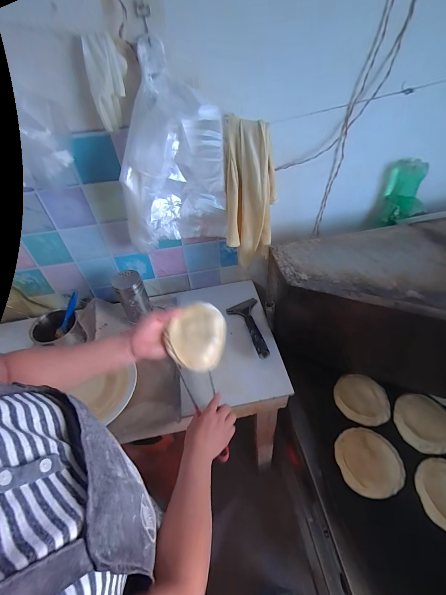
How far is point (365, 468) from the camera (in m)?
0.600
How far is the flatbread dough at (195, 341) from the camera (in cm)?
50.5
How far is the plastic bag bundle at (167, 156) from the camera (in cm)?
59.3
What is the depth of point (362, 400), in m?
0.680
